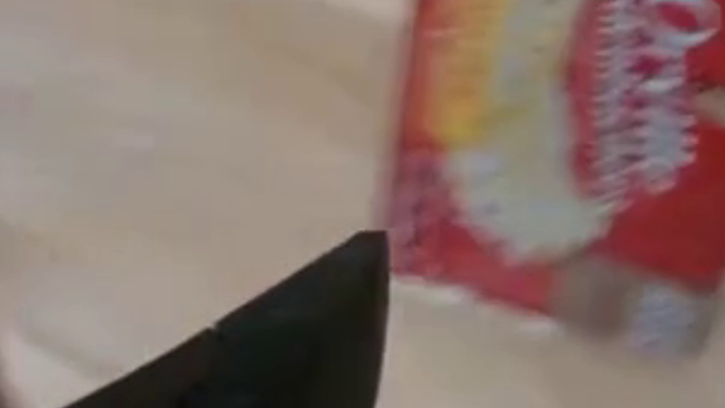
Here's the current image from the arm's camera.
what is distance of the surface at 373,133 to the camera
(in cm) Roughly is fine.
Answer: The surface at 373,133 sits about 26 centimetres away.
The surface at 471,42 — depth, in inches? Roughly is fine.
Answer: Close to 8 inches.
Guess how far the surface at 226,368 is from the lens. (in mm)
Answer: 70 millimetres.
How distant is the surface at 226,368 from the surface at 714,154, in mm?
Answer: Straight line: 158 millimetres.
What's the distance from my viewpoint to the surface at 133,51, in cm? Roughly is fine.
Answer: That's 30 centimetres.
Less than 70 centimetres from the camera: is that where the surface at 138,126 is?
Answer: Yes
